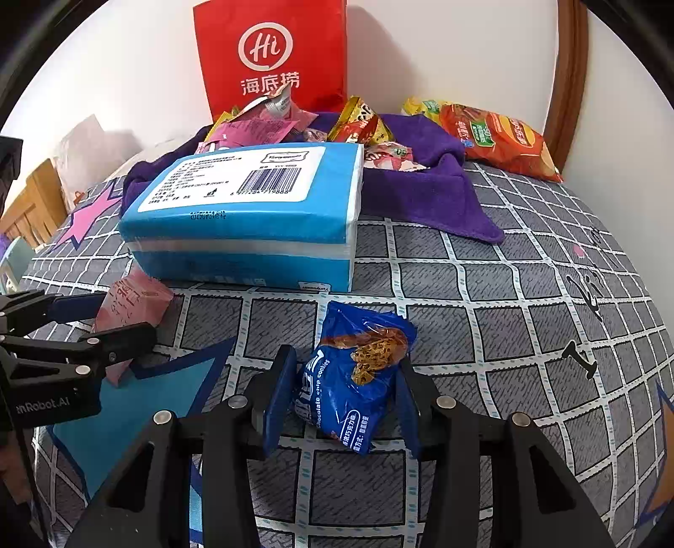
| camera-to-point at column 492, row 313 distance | 5.3 in |
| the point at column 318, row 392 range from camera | 3.7 in |
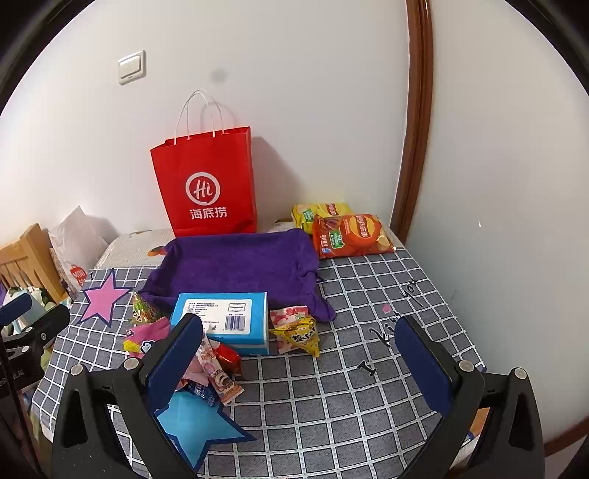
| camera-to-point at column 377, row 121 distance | 21.5 in |
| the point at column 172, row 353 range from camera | 3.0 in |
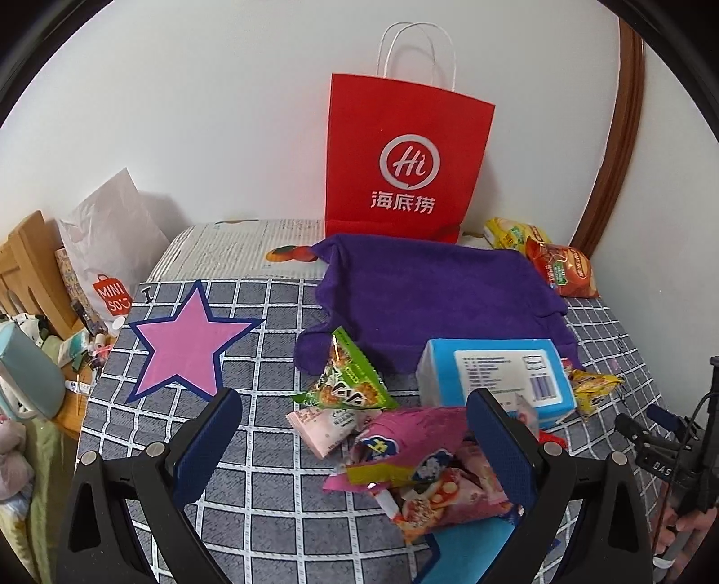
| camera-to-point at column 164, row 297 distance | 12.3 in |
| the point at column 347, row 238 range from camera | 15.4 in |
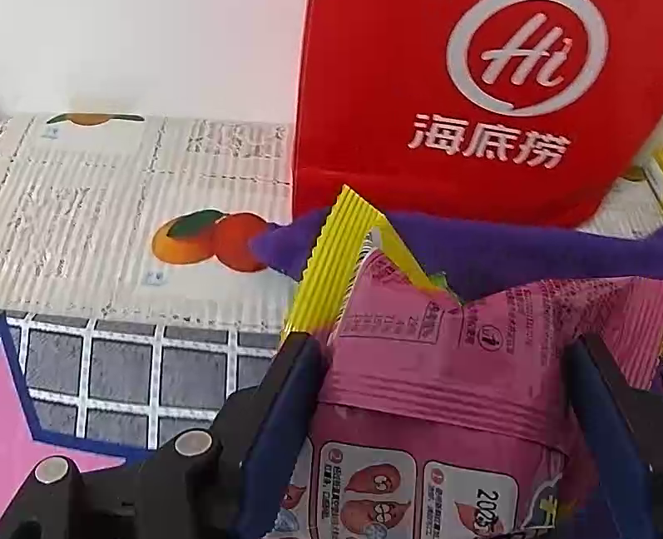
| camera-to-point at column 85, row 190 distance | 13.3 in |
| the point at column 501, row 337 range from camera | 3.9 in |
